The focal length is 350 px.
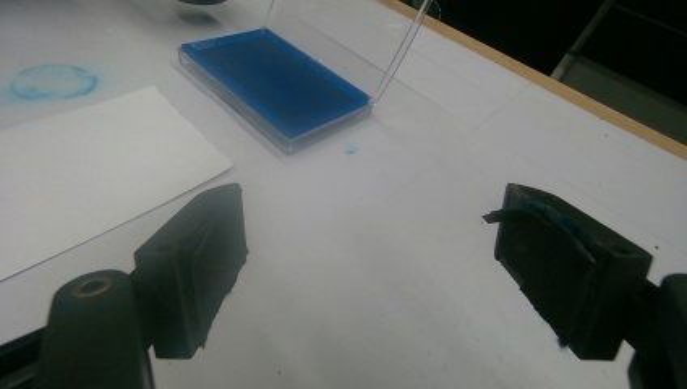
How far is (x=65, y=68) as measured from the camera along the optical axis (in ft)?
0.830

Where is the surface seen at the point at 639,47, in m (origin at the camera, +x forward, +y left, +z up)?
(1.294, -1.095, 0.542)

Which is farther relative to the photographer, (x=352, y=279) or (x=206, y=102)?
(x=206, y=102)

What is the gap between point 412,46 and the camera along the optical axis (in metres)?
0.401

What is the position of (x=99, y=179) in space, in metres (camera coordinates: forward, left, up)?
(0.194, 0.135, 0.008)

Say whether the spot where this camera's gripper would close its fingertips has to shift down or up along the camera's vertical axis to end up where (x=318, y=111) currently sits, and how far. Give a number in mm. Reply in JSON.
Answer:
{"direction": "up", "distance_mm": 66}

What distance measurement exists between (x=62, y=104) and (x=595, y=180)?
1.310 ft

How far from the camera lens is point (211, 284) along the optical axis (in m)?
0.074

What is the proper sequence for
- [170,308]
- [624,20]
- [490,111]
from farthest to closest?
[624,20] > [490,111] > [170,308]

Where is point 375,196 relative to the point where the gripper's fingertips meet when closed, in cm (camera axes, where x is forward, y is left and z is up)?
(11.4, -1.2, 0.5)

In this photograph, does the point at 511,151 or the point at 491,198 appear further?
the point at 511,151

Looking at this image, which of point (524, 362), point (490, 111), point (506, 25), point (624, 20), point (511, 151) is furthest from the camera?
point (506, 25)

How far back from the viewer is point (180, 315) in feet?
0.213

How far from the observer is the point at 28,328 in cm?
13.6

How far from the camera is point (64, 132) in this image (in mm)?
212

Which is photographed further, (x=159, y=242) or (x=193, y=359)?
(x=193, y=359)

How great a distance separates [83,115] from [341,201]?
175 millimetres

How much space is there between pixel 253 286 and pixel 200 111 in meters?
0.143

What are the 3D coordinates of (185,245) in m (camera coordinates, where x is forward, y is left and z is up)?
(0.066, 0.030, -0.010)

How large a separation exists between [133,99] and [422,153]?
211mm

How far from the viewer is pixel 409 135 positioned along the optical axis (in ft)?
0.919

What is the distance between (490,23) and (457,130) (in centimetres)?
158.0

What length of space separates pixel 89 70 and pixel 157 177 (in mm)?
127

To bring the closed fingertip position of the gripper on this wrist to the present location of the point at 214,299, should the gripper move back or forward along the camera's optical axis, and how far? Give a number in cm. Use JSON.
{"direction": "back", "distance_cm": 3.7}

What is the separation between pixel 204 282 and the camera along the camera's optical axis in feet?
0.233

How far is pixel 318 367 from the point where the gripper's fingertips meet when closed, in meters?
0.080

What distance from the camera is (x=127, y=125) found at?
0.226m
